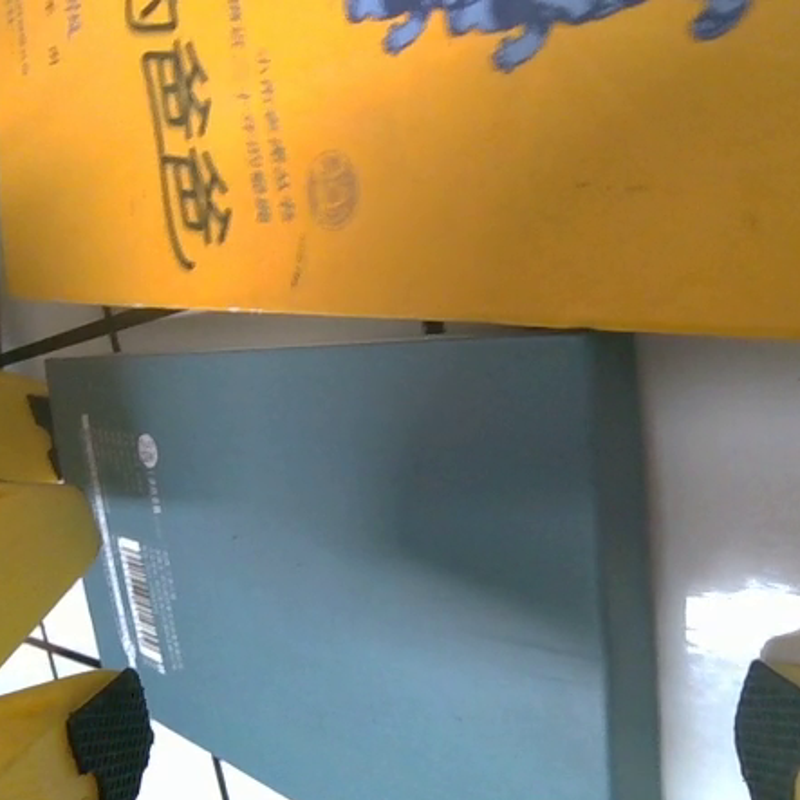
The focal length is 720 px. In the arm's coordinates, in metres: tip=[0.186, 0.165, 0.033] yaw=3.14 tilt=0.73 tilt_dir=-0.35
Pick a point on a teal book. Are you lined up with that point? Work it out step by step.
Teal book: at (394, 578)
Where the gripper would land if it went straight down: (490, 669)
Offset right in the picture ≈ -0.017 m
Offset up in the picture ≈ 0.010 m
Picture right, in the arm's axes = (cos(yaw), sin(yaw)) = (cos(3.14), sin(3.14)) = (-1.000, 0.002)
Picture up, in the arm's axes = (-sin(yaw), cos(yaw)) = (-0.002, -1.000)
Move = offset right × picture right + offset up × picture up = -0.017 × (-1.000, 0.002) + 0.010 × (-0.002, -1.000) = (0.017, -0.010) m
Goal = tip + move = (0.186, 0.165) + (0.017, -0.010) = (0.203, 0.155) m
Distance to move = √(0.017² + (-0.010)²) = 0.01972 m
Lined up (within 0.02 m)? 0.01972 < 0.02, so yes
